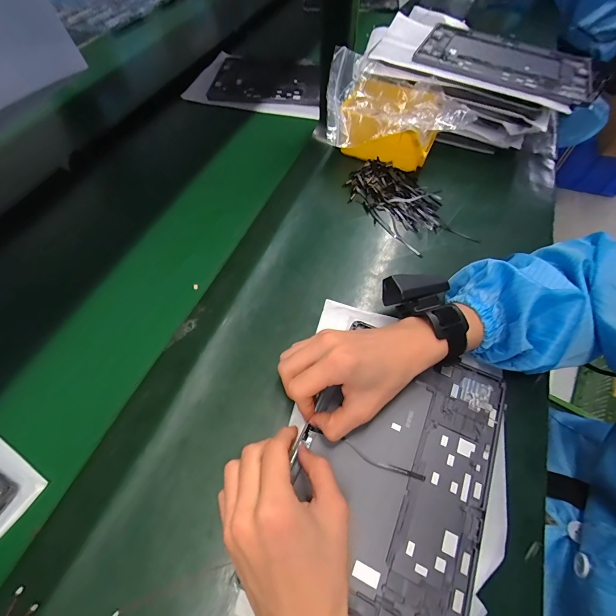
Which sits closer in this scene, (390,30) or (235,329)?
(235,329)

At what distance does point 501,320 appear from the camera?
30.4cm

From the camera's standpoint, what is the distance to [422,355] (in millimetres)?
287

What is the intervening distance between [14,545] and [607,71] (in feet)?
5.071

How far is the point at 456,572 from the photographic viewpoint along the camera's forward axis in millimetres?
249

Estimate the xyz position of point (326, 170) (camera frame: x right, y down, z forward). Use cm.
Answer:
(2.9, -21.6, 49.2)

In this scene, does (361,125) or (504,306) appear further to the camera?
(361,125)

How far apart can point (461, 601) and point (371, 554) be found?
72mm

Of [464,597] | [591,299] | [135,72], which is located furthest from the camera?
[135,72]

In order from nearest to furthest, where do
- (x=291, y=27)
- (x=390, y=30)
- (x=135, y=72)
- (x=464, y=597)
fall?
(x=464, y=597)
(x=390, y=30)
(x=291, y=27)
(x=135, y=72)

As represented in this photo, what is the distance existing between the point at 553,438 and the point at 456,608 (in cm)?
27.4

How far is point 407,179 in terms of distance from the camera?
0.475m

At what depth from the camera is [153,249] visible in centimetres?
47.8

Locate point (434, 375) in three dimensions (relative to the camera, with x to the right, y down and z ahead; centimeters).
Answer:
(13.3, 7.1, 32.9)

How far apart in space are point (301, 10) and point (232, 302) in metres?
0.923

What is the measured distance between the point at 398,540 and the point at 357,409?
0.359ft

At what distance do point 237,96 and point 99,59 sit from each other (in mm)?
941

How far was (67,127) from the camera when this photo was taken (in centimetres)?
77.6

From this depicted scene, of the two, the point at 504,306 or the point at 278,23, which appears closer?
the point at 504,306

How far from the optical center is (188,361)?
1.090ft

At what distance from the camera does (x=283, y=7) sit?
901 millimetres

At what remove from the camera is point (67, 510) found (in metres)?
0.256

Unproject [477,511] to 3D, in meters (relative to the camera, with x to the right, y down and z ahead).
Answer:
(0.144, 0.173, 0.267)
